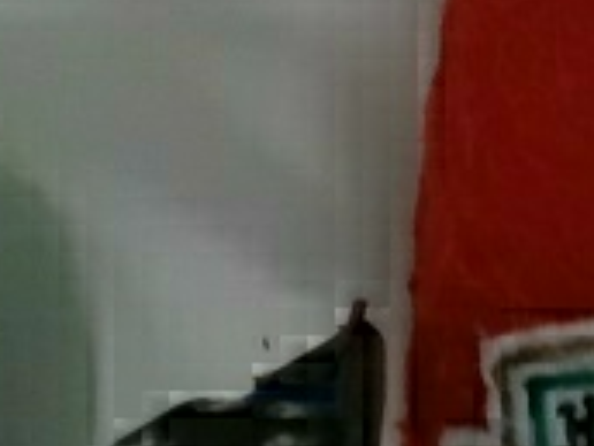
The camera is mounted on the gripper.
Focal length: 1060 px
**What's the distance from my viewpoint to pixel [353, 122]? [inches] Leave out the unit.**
7.5

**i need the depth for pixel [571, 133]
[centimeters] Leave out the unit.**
15.0

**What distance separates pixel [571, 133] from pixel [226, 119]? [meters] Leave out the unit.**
0.069

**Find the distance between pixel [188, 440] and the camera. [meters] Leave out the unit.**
0.120

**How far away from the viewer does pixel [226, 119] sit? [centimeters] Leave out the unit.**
19.4

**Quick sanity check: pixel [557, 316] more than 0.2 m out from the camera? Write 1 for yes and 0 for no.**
0

